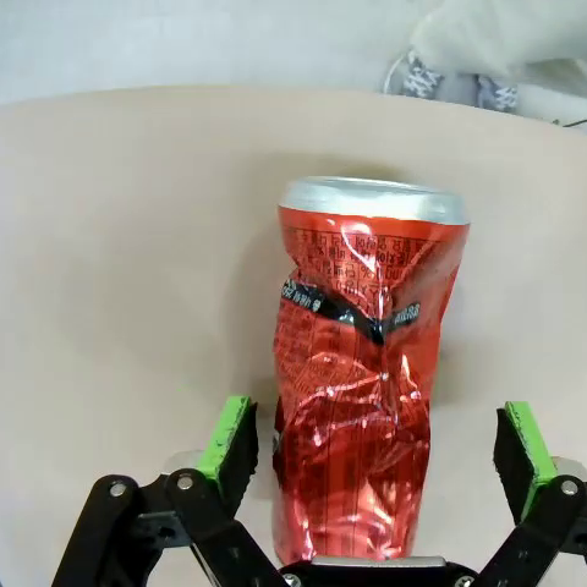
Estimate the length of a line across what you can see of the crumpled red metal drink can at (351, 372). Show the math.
True size ≈ 4.3 cm
Endpoints: (275, 369), (434, 376)
Apparent size = sqrt((434 - 275)^2 + (376 - 369)^2) = 159 px
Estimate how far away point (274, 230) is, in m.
0.143
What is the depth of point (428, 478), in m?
0.182
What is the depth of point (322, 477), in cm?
11.3
